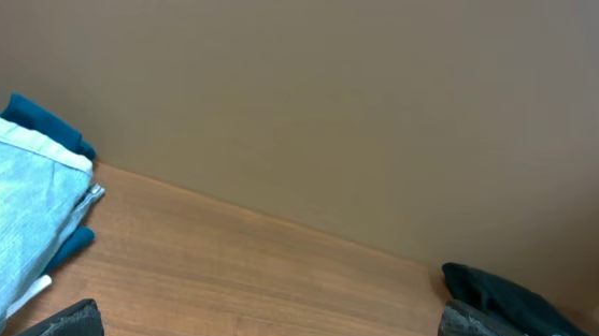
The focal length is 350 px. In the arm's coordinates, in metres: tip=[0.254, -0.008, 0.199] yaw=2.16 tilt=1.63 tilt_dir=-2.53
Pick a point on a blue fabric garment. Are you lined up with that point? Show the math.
Blue fabric garment: at (13, 196)
Spot straight below the gripper: below the picture
Offset right in the picture ≈ -0.233 m
Offset up in the picture ≈ 0.272 m
Picture right, in the arm's axes = (cos(yaw), sin(yaw)) = (cos(2.16), sin(2.16)) = (-0.556, 0.831)
Picture up, in the arm's axes = (-sin(yaw), cos(yaw)) = (-0.831, -0.556)
Move = offset right × picture right + offset up × picture up = -0.233 × (-0.556, 0.831) + 0.272 × (-0.831, -0.556) = (-0.096, -0.345) m
Goal = tip + move = (0.254, -0.008) + (-0.096, -0.345) = (0.158, -0.353) m
Distance to move = √((-0.096)² + (-0.345)²) = 0.358 m
Lined up (within 0.02 m)? 0.358 ≥ 0.02, so no
